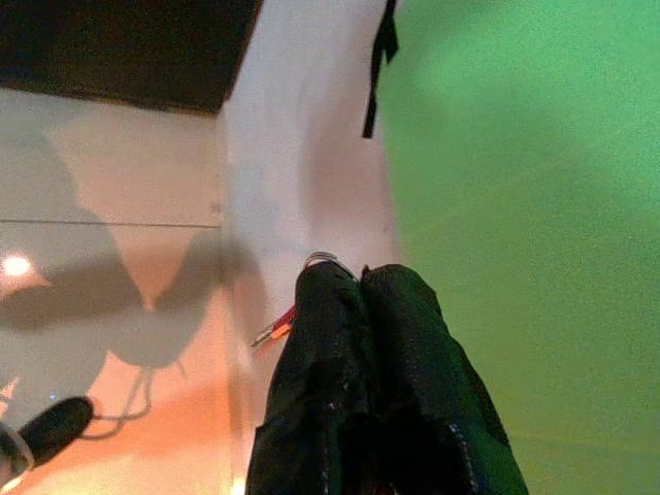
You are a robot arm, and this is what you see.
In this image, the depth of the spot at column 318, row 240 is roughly 40.8 cm.
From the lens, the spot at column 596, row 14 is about 15.2 cm away.
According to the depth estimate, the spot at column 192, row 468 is 64.9 cm from the camera.
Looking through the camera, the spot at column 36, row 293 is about 63.2 cm away.
